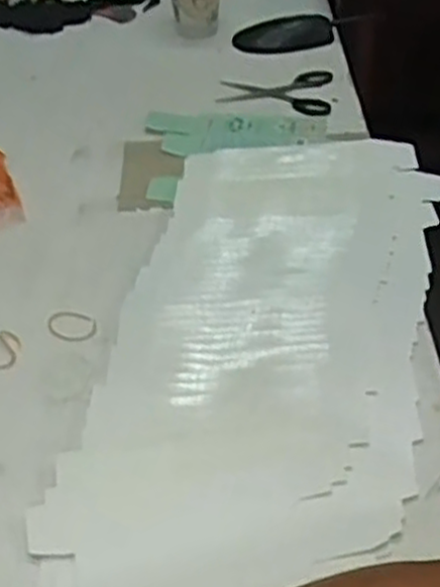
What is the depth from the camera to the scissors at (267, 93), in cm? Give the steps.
Opposite edges: (216, 101), (328, 102)
True size parallel to the image plane ≈ 13.9 cm
Apparent size = sqrt((328 - 216)^2 + (102 - 101)^2) = 112 px
Focal length ≈ 800 px
Distance from the camera = focal length * true size / apparent size = 800 * 13.9 / 112 = 99.3 cm
